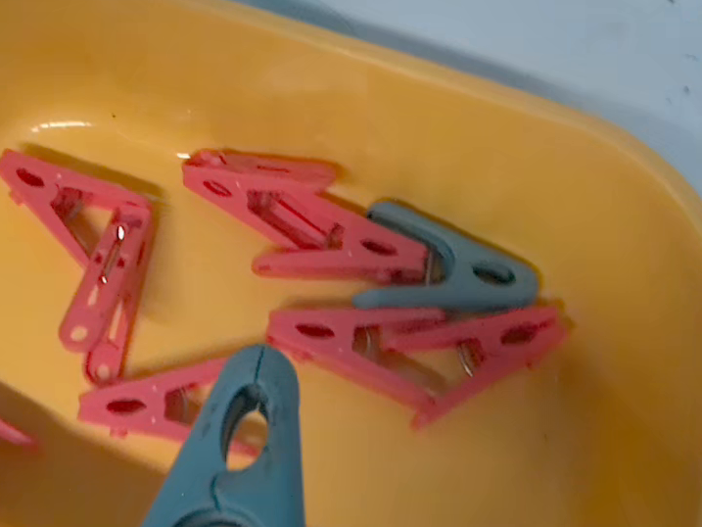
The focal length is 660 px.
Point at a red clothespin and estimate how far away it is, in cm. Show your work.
Pixel: (263, 189)
Edges: (299, 277), (311, 160)
Size in the image = √((311 - 299)² + (277 - 160)²) = 118 px
Real size ≈ 3.7 cm
Distance from the camera = focal length × real size / size in the image = 660 × 3.7 / 118 = 20.7 cm
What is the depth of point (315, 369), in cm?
21.8
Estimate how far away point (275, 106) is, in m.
0.209
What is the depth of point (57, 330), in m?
0.225
